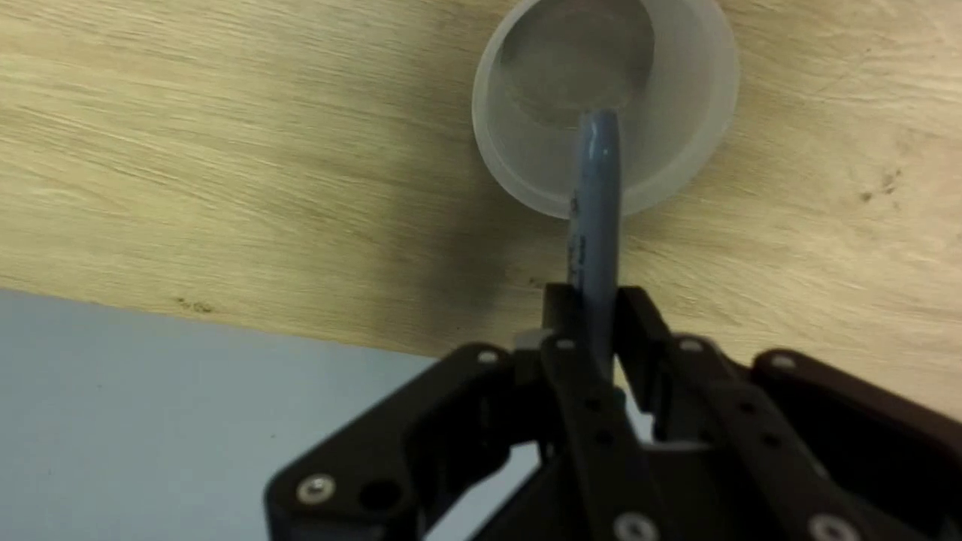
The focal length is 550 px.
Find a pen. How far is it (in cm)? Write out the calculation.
Position in the image: (597, 188)
Opposite edges: (569, 242), (618, 245)
Size in the image = √((618 - 569)² + (245 - 242)²) = 49 px
Real size ≈ 1.5 cm
Distance from the camera = focal length × real size / size in the image = 550 × 1.5 / 49 = 16.8 cm
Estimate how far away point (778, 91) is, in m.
0.328
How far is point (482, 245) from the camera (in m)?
0.383
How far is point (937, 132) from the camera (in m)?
0.346
